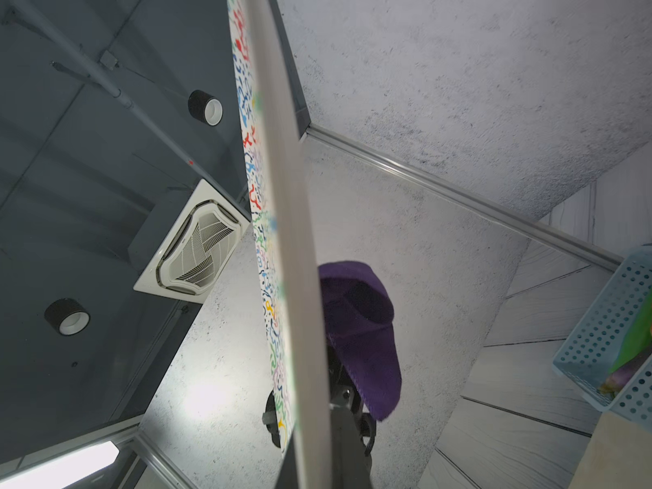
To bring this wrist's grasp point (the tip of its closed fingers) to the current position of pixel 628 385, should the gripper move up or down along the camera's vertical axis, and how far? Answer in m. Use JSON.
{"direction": "down", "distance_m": 0.146}

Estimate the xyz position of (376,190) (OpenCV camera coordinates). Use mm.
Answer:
(134, -136, 762)

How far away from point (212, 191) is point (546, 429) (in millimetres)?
1803

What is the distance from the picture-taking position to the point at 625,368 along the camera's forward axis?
0.498 metres

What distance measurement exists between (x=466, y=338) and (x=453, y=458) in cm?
24.3

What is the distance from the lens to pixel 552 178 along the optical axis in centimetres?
55.7

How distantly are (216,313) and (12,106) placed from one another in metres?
1.477

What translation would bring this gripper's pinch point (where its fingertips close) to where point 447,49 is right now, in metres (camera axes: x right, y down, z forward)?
(0.195, -0.344, 0.369)

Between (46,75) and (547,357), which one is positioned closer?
(547,357)

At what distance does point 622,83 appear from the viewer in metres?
0.386

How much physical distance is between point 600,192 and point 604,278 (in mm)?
234

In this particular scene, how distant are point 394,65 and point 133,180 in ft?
6.166

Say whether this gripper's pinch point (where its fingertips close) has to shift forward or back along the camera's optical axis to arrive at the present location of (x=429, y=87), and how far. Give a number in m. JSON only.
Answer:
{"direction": "forward", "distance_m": 0.441}

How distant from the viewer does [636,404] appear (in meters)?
0.435

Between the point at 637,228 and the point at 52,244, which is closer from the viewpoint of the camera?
the point at 637,228

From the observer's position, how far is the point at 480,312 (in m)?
0.658

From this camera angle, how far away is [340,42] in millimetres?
551

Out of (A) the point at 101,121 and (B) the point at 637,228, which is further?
(A) the point at 101,121

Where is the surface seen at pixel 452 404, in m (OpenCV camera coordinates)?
(0.284, 0.336, 0.617)

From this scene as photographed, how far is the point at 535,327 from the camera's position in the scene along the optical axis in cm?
63.7

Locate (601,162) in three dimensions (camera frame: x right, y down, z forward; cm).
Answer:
(45.3, -12.6, 48.2)

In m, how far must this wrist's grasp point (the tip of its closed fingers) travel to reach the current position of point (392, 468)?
0.670

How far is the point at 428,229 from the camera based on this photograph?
72.0 cm

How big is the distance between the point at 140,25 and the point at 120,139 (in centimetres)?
59.6

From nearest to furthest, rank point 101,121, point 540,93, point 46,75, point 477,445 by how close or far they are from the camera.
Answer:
point 540,93
point 477,445
point 46,75
point 101,121

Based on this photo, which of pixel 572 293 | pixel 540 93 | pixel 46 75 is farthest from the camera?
pixel 46 75

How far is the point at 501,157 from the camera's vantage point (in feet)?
1.887
